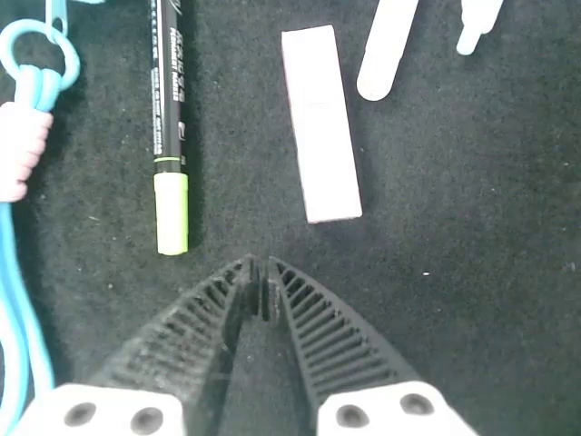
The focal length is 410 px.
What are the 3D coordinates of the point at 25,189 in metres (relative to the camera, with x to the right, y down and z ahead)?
(-0.088, -0.008, 0.141)

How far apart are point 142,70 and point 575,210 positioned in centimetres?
15.5

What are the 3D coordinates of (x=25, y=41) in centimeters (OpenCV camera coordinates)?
(-9.1, -6.0, 14.5)

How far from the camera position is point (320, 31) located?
12.8cm

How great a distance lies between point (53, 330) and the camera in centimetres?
13.9

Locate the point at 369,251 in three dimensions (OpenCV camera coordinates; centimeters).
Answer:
(2.9, 1.3, 13.9)

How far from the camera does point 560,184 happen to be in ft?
0.455

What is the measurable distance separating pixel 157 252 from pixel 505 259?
0.383 ft

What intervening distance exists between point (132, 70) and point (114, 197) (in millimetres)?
45

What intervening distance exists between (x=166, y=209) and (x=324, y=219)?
5.2 cm

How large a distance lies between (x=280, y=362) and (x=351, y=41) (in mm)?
112

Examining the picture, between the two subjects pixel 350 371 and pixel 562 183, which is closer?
pixel 350 371

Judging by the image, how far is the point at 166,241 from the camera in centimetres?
13.5

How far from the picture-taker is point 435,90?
0.142 m

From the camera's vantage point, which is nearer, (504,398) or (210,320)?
(210,320)

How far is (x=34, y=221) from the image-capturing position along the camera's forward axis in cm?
14.1

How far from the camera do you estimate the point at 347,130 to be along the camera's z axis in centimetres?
12.6

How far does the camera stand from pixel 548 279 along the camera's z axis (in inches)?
5.43

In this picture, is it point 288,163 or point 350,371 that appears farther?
point 288,163

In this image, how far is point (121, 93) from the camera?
5.65 inches

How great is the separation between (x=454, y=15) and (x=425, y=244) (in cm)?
8.0
